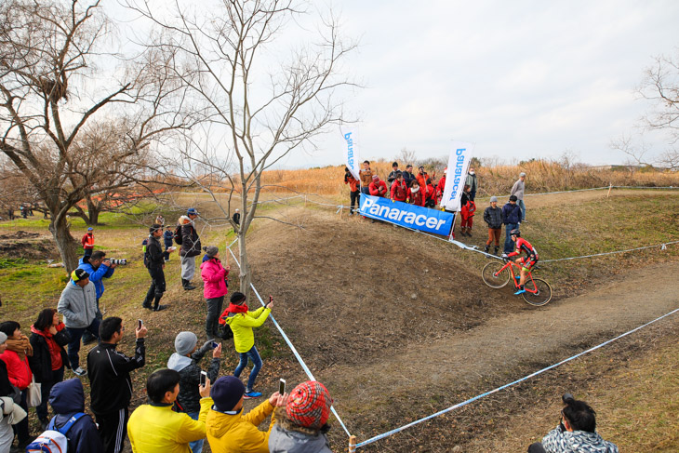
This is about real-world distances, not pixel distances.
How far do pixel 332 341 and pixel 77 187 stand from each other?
7167mm

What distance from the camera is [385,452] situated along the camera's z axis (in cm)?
439

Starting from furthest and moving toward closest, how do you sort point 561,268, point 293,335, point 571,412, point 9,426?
point 561,268 > point 293,335 > point 9,426 > point 571,412

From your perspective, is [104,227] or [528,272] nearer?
[528,272]

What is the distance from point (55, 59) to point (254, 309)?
7.87 metres

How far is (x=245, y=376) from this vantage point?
641cm

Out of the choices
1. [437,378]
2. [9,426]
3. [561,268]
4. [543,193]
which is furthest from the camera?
[543,193]

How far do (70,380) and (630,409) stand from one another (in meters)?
6.63

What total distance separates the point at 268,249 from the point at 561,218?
1379 centimetres

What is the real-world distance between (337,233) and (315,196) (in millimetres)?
7690

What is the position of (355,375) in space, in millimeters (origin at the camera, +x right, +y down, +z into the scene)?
(299, 2734, 6453)

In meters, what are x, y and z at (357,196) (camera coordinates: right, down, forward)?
(0.75, -1.23, 14.49)

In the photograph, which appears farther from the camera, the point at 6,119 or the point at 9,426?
the point at 6,119

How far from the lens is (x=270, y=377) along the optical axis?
6.41m

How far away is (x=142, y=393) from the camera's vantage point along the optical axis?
5734 mm

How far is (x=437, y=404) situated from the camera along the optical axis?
17.6 feet

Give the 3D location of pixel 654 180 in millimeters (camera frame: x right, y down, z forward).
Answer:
(20528, -2972, 22906)

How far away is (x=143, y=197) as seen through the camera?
8.37 meters

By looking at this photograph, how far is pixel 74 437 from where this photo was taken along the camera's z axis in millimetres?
3039

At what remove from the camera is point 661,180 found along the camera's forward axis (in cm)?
2303

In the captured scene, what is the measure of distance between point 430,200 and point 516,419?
9.87 m

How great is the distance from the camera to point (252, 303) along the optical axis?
8297 millimetres
